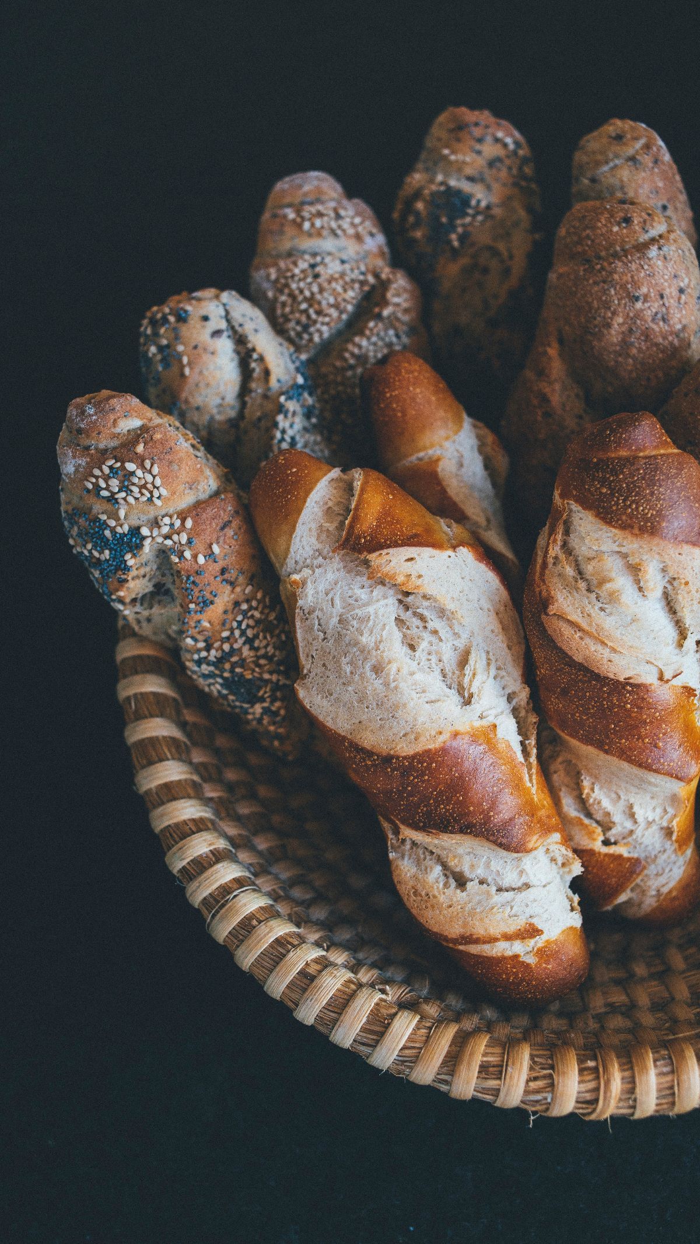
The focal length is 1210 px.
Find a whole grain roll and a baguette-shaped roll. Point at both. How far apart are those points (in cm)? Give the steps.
Whole grain roll: pixel (473, 250), depth ≈ 45.1 cm
Baguette-shaped roll: pixel (429, 715), depth ≈ 35.6 cm
Difference across the image ≈ 16.8 cm
Depth difference = 45.1 - 35.6 = 9.5 cm
Straight-line distance = √(difference across the image² + depth difference²) = √(16.8² + 9.5²) = 19.3 cm
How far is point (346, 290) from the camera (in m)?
0.445
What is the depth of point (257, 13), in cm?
51.4
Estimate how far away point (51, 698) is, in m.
0.500
